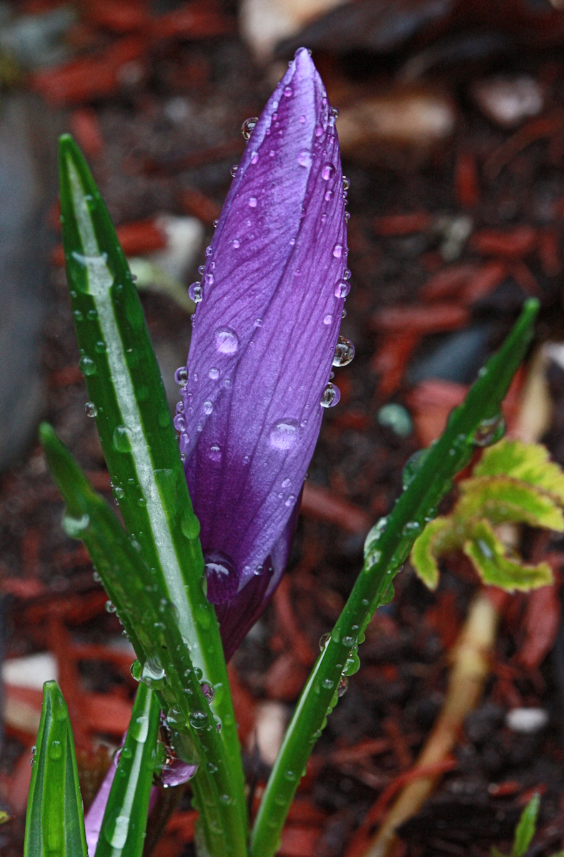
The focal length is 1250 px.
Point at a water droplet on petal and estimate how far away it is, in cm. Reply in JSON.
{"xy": [220, 577], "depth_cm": 9.4}
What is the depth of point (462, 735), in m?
0.135
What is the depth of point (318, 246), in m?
0.087
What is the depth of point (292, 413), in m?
0.090
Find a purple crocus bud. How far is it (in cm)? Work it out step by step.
Pixel: (265, 348)
Endpoints: (226, 652), (304, 52)
Apparent size = √((304 - 226)² + (652 - 52)²) = 605 px
True size ≈ 4.3 cm
Distance = focal length × true size / apparent size = 1250 × 4.3 / 605 = 8.9 cm
